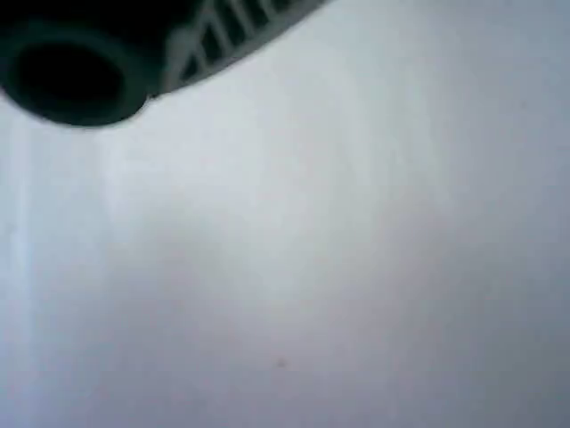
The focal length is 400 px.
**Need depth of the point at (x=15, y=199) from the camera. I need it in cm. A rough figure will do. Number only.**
19

